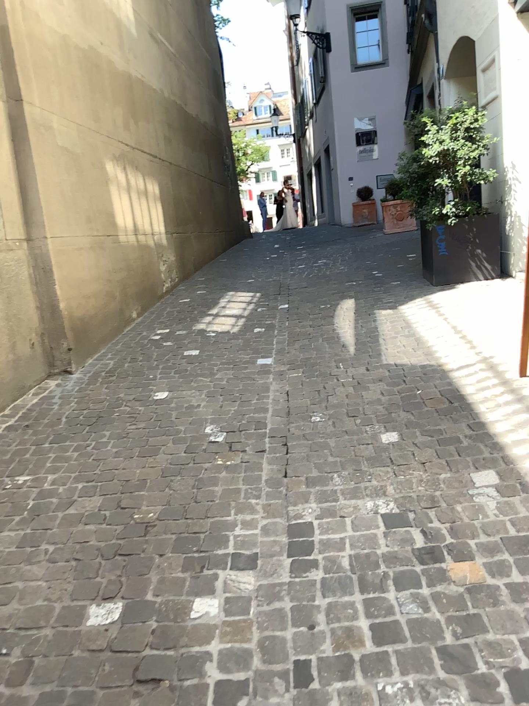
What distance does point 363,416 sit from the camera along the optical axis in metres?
3.10

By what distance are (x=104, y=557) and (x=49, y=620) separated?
0.32 m

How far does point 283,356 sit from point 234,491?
5.77ft

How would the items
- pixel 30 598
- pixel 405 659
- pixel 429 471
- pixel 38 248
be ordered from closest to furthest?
pixel 405 659
pixel 30 598
pixel 429 471
pixel 38 248

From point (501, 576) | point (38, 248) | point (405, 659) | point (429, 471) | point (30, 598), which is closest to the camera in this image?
point (405, 659)

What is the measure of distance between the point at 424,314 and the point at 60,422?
9.13 ft

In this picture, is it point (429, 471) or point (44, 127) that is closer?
point (429, 471)

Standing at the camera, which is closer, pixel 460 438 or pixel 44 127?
pixel 460 438

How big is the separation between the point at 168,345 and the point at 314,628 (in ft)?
10.6

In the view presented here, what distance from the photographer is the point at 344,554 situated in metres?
2.07

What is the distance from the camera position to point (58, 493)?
264cm

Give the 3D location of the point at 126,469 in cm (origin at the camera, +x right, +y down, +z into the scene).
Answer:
(-66, 56, 281)

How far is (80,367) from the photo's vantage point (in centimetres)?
437

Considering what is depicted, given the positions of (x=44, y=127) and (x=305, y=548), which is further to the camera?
(x=44, y=127)

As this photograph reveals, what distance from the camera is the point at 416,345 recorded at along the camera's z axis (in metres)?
3.98

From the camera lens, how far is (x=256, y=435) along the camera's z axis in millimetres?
3053

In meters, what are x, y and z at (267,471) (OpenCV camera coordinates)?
(0.01, 0.55, 2.69)

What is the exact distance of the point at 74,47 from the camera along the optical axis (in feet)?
15.8

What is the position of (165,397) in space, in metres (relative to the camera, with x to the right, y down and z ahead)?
(-0.62, 0.29, 3.65)

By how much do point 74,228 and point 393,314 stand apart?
2.58 m

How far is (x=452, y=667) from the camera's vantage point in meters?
1.58

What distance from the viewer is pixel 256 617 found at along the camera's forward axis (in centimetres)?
184

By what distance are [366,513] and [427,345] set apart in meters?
1.92
